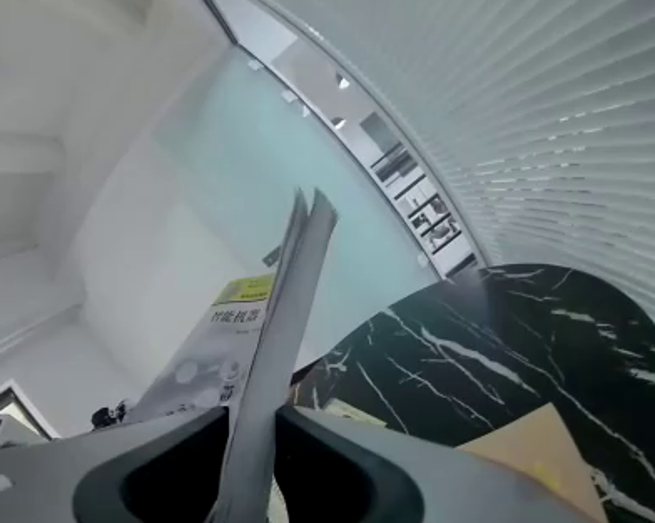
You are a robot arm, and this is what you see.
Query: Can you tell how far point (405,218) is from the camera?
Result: 1.79 metres from the camera.
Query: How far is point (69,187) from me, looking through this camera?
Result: 1.62 metres from the camera.
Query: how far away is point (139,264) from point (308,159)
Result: 1.64 metres
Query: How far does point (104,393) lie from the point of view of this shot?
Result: Somewhere near 1.69 metres.
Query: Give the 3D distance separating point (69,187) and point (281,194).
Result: Around 2.19 metres.
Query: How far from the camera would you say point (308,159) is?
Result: Close to 1.66 metres.
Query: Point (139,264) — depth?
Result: It's about 1.77 metres away.
